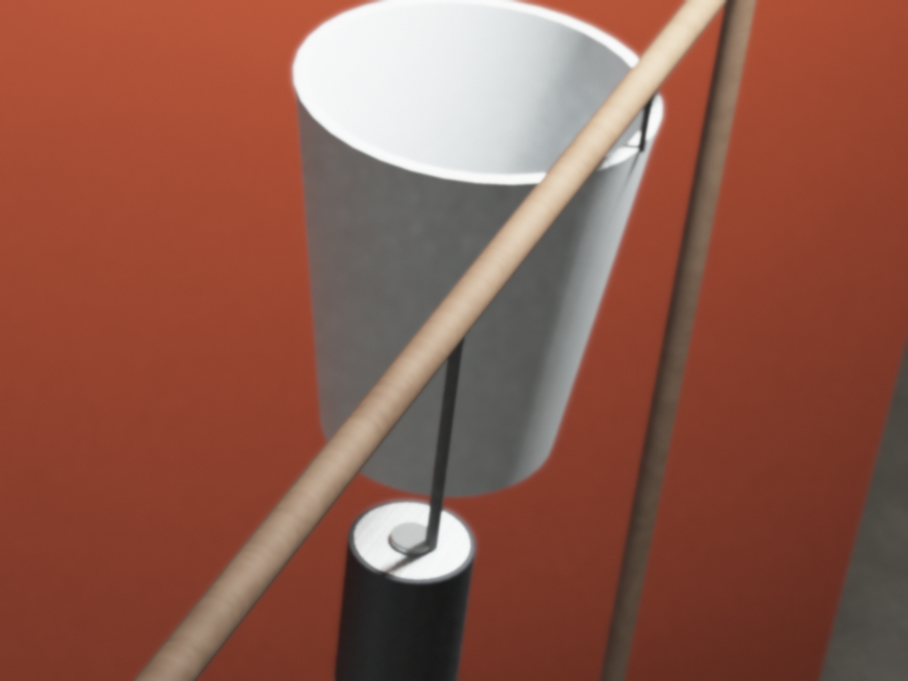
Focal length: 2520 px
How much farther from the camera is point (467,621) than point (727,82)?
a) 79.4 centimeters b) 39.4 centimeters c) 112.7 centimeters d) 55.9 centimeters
b) 39.4 centimeters
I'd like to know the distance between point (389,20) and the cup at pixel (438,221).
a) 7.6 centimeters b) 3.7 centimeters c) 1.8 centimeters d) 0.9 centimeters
a) 7.6 centimeters
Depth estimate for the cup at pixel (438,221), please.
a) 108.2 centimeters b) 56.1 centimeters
b) 56.1 centimeters
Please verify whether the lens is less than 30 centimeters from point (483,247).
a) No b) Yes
a) No
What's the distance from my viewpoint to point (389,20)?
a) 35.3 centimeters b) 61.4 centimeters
b) 61.4 centimeters
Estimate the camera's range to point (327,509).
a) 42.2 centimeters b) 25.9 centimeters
a) 42.2 centimeters
